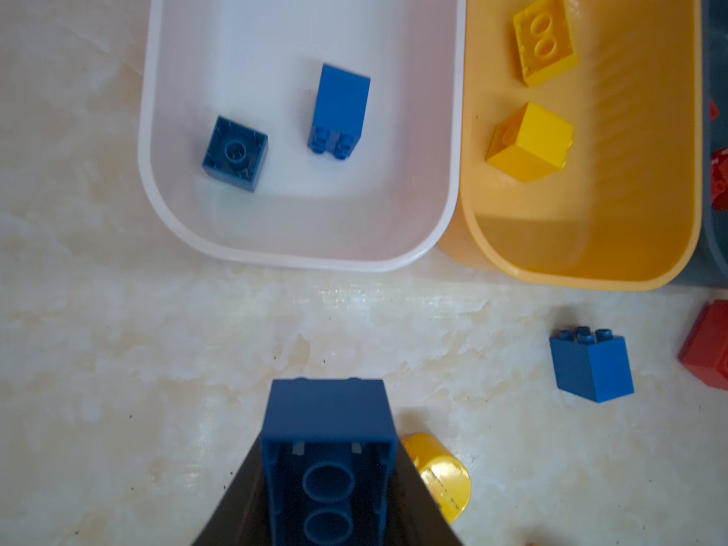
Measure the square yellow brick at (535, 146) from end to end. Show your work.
Actual size: about 5.3 cm
Edges: (498, 125), (565, 163)
Apparent size = sqrt((565 - 498)^2 + (163 - 125)^2) = 77 px
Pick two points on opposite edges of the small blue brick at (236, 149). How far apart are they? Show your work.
Actual size: about 3.5 cm
Edges: (226, 182), (245, 126)
Apparent size = sqrt((245 - 226)^2 + (182 - 126)^2) = 59 px
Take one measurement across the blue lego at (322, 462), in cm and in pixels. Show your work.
Actual size: about 3.1 cm
Edges: (262, 462), (394, 462)
Apparent size = 394 - 262 = 132 px
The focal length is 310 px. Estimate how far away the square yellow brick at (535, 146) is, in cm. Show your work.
Depth = focal length * actual size / apparent size = 310 * 5.3 / 77 = 21.3 cm
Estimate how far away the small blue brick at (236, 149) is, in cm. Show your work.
Depth = focal length * actual size / apparent size = 310 * 3.5 / 59 = 18.4 cm
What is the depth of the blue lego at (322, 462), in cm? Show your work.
Depth = focal length * actual size / apparent size = 310 * 3.1 / 132 = 7.3 cm
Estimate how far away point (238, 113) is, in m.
0.215
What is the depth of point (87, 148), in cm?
20.1
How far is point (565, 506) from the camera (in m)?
0.240
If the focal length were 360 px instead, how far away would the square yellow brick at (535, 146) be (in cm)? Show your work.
Depth = focal length * actual size / apparent size = 360 * 5.3 / 77 = 24.8 cm
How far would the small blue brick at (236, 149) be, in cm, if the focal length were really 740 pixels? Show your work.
Depth = focal length * actual size / apparent size = 740 * 3.5 / 59 = 43.9 cm
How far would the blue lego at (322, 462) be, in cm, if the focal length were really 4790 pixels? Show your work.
Depth = focal length * actual size / apparent size = 4790 * 3.1 / 132 = 112.5 cm
